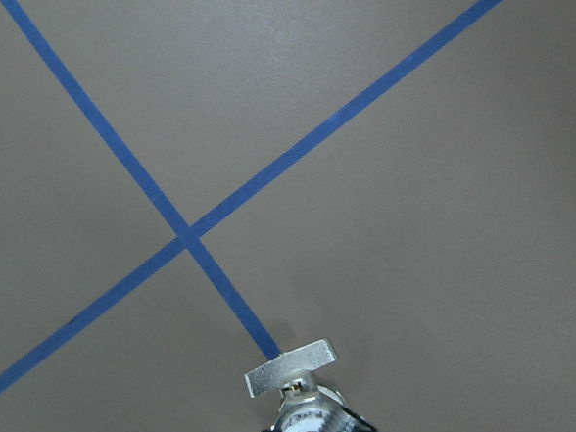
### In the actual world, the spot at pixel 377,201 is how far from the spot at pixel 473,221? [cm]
around 6.1 centimetres

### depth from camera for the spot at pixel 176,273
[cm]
around 29.7 centimetres

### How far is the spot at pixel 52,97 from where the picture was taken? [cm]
around 31.8 centimetres

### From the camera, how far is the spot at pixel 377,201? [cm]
around 29.4 centimetres

